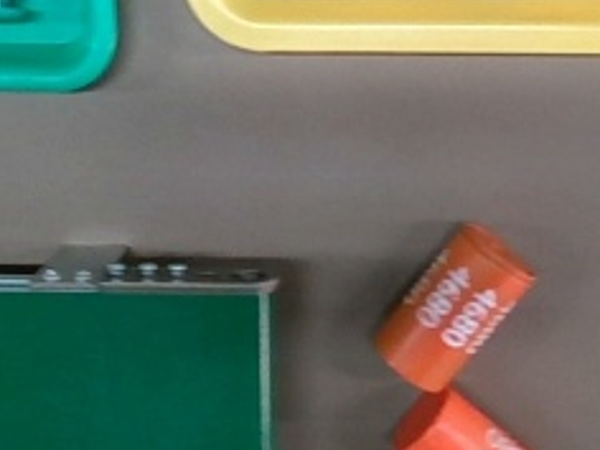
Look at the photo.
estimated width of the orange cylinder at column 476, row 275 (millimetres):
45
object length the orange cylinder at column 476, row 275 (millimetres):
87
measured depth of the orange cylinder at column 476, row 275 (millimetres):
493
